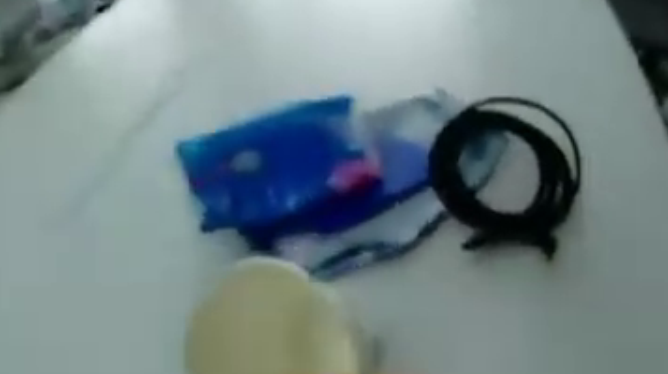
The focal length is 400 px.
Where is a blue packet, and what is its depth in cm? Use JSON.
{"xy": [261, 171], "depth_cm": 26.6}
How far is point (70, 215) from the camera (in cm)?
34.1
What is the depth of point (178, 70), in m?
0.48
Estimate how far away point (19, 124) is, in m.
0.53
